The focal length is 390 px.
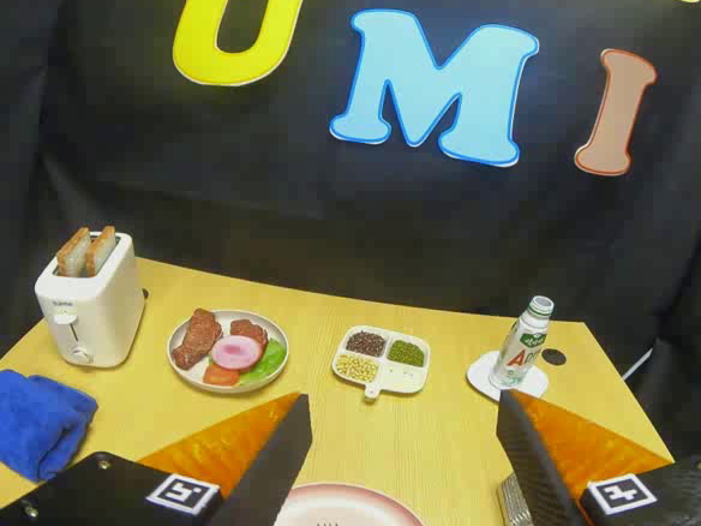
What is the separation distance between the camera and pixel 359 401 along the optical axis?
588mm

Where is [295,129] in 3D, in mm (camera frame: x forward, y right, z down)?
(741, -116, -303)

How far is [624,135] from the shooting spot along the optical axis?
65.0 centimetres

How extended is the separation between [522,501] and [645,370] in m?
0.729

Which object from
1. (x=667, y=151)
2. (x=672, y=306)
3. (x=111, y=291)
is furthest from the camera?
(x=672, y=306)

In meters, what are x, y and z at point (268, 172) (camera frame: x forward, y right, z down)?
(0.789, -0.176, -0.213)

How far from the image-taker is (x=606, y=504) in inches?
2.15

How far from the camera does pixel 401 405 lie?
587mm

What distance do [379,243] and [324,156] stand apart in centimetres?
24.0

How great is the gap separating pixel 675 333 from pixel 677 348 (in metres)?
0.049

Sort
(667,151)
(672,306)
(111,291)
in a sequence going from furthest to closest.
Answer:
(672,306) > (667,151) > (111,291)

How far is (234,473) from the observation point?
0.291ft

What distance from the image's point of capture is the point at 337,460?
0.464m

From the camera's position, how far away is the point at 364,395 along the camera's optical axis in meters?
0.600

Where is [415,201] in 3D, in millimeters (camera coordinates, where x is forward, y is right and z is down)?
(786, 132, -145)

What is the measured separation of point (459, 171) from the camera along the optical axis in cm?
74.6

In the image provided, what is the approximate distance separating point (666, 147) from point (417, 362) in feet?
2.536

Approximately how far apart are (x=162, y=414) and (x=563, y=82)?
0.973 meters

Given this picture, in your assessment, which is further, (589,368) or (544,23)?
(589,368)

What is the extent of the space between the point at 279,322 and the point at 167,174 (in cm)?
45.5

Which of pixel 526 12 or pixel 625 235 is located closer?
pixel 526 12

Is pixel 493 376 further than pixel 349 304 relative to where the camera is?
No

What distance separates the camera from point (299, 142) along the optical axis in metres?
0.753
